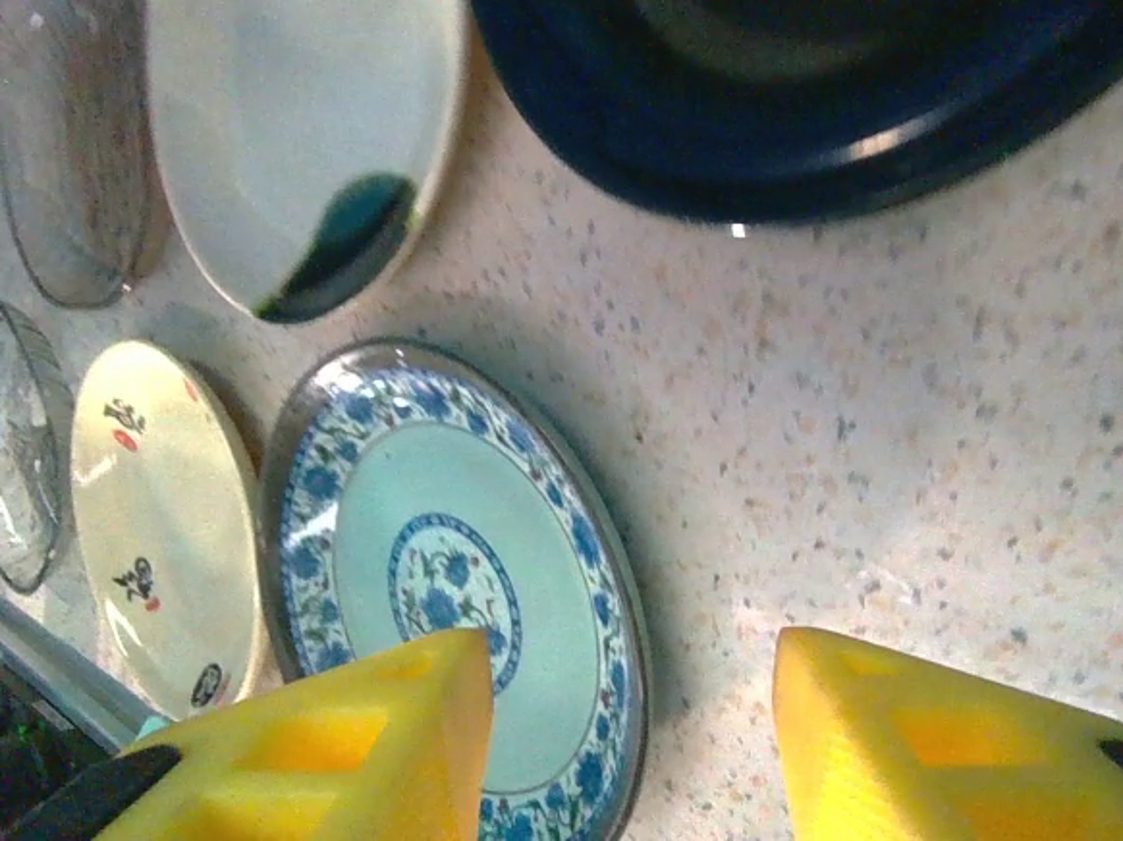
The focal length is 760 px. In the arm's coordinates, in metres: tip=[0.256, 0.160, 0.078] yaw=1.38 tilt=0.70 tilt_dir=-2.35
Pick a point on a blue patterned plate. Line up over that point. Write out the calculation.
Blue patterned plate: pixel (427, 508)
Spot straight below the gripper: (830, 532)
Offset right in the picture: about -0.116 m
Offset up in the picture: about -0.010 m (as if seen from straight overhead; perspective puts the point's pixel above the landing spot)
Picture right, in the arm's axes = (cos(yaw), sin(yaw)) = (cos(1.38), sin(1.38)) = (0.190, 0.982)
Picture up, in the arm's axes = (-sin(yaw), cos(yaw)) = (-0.982, 0.190)
Move = offset right * picture right + offset up * picture up = -0.116 * (0.190, 0.982) + (-0.010) * (-0.982, 0.190) = (-0.012, -0.116) m
Target = tip + move = (0.256, 0.160) + (-0.012, -0.116) = (0.244, 0.044) m
Distance to move = sqrt((-0.012)^2 + (-0.116)^2) = 0.117 m
Lined up before the move (within 0.02 m)? 0.117 >= 0.02, so no
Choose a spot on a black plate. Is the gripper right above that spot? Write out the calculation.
Black plate: pixel (726, 68)
Spot straight below the gripper: (830, 532)
Offset right in the picture: about -0.018 m
Offset up in the picture: about 0.090 m
Picture right, in the arm's axes = (cos(yaw), sin(yaw)) = (cos(1.38), sin(1.38)) = (0.190, 0.982)
Picture up, in the arm's axes = (-sin(yaw), cos(yaw)) = (-0.982, 0.190)
Move = offset right * picture right + offset up * picture up = -0.018 * (0.190, 0.982) + 0.090 * (-0.982, 0.190) = (-0.092, -0.001) m
Target = tip + move = (0.256, 0.160) + (-0.092, -0.001) = (0.164, 0.159) m
Distance to move = sqrt((-0.092)^2 + (-0.001)^2) = 0.092 m
Lined up (within 0.02 m)? 0.092 >= 0.02, so no
